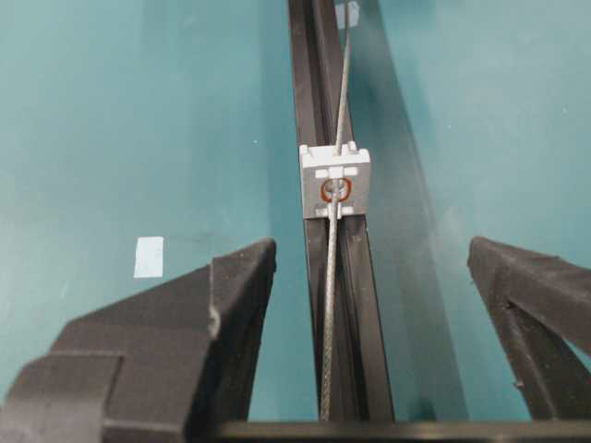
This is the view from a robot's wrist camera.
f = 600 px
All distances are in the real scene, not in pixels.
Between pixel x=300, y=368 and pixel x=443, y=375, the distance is 0.05 m.
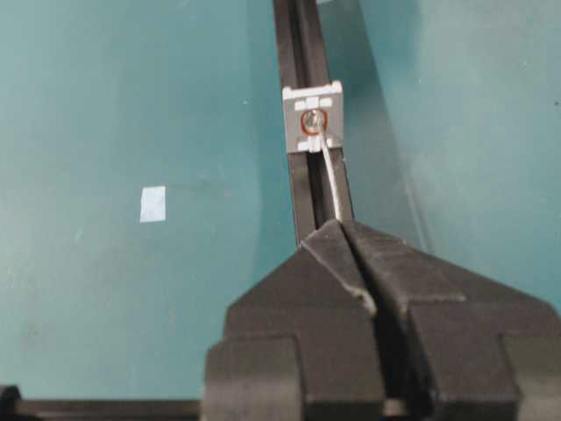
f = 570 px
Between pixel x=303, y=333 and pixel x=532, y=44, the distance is 0.25 m.
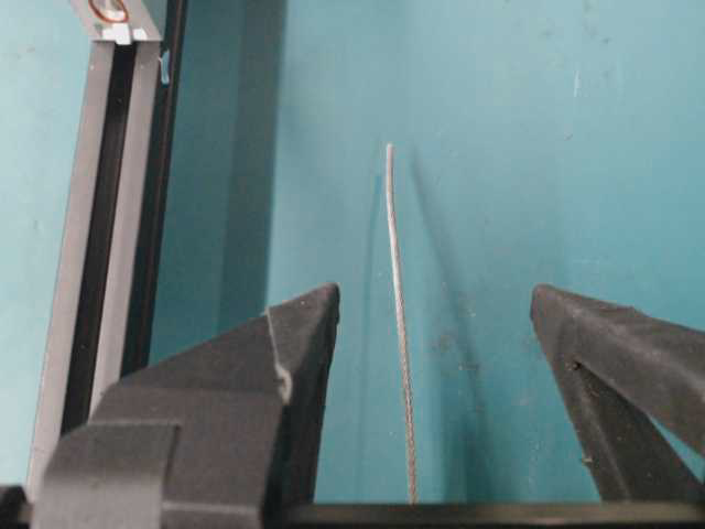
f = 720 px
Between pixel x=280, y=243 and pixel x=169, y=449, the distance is 0.15 m.
